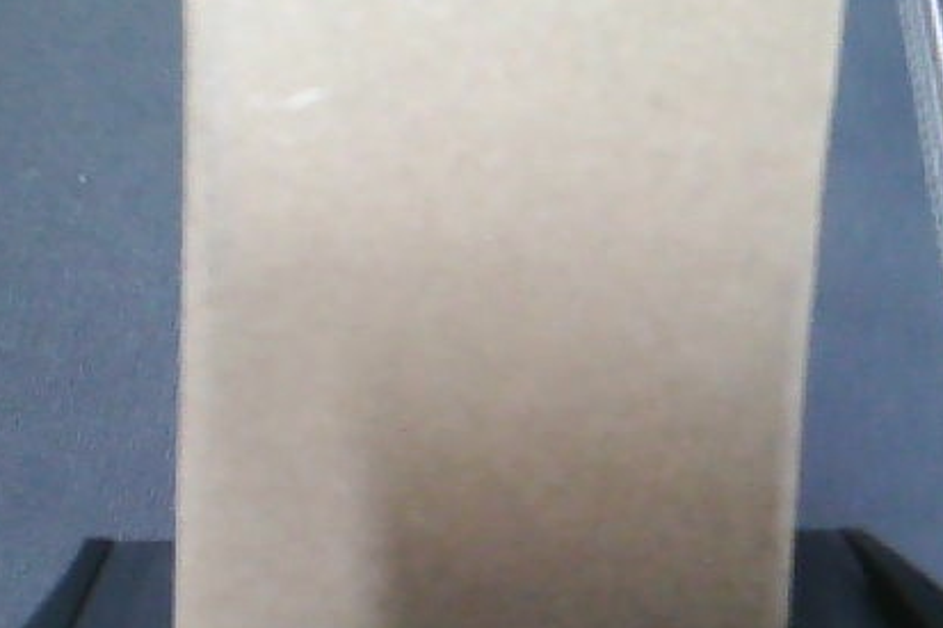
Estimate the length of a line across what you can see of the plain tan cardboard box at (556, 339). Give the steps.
Actual size ~ 4.4 cm
Edge pixels: (183, 338), (801, 341)
Apparent size = sqrt((801 - 183)**2 + (341 - 338)**2) = 618 px
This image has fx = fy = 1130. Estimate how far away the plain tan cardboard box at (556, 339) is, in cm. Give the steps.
Depth = focal length * actual size / apparent size = 1130 * 4.4 / 618 = 8.0 cm
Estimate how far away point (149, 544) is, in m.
0.10
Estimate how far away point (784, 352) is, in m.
0.08
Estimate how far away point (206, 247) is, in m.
0.08
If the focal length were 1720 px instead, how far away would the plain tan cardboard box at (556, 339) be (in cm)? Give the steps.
Depth = focal length * actual size / apparent size = 1720 * 4.4 / 618 = 12.2 cm
